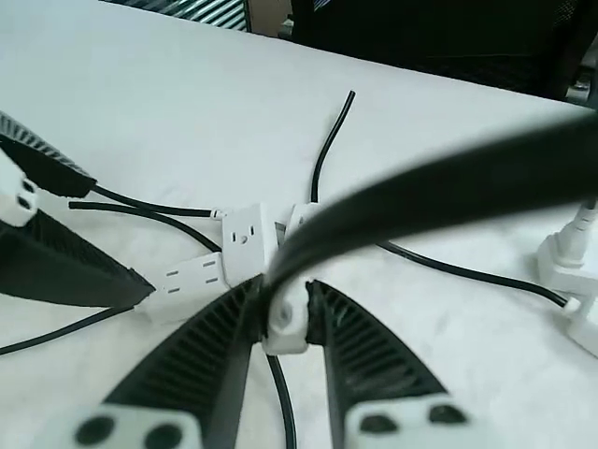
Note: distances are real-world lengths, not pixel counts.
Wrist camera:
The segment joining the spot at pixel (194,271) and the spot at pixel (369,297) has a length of 10.6 cm.
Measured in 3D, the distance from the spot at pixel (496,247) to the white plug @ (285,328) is 20.3 cm.
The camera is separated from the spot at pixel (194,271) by 25.3 cm.
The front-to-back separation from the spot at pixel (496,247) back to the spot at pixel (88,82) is 12.6 cm.
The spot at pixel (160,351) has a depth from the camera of 9.4 cm.
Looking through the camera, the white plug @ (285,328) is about 12.0 cm away.
